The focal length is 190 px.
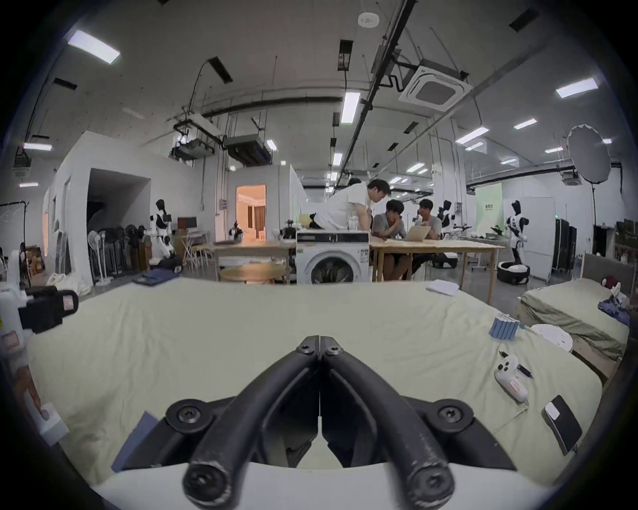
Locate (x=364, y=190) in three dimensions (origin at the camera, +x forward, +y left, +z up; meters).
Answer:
(1.812, -0.459, 0.662)

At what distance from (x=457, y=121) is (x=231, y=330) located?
848.7 cm

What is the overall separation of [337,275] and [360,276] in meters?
0.191

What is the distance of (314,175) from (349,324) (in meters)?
8.542

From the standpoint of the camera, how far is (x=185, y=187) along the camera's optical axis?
4.611 metres

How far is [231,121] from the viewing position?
4835mm

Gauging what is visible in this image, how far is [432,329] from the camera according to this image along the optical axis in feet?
1.612

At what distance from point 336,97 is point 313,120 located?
144.04 inches

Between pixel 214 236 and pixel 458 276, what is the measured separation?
6618mm

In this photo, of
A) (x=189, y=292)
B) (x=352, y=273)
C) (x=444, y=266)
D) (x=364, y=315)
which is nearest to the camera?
(x=364, y=315)

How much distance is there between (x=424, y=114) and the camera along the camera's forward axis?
480.7 centimetres

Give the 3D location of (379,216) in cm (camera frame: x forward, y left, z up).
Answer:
(225.1, -75.5, 48.2)

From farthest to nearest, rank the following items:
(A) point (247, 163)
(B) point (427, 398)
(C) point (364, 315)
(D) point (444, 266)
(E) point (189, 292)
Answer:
(A) point (247, 163) → (D) point (444, 266) → (E) point (189, 292) → (C) point (364, 315) → (B) point (427, 398)

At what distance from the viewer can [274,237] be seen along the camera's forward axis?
286.9 centimetres

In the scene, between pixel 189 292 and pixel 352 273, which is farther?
pixel 352 273

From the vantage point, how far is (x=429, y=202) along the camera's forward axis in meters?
2.146

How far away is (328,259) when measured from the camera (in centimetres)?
148.9

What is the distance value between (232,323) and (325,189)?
8.431 m

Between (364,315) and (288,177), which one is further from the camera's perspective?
(288,177)

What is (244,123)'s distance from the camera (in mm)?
5592

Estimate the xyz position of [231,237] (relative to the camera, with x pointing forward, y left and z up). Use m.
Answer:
(3.487, 1.745, 0.344)

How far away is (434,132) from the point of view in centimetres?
497.4
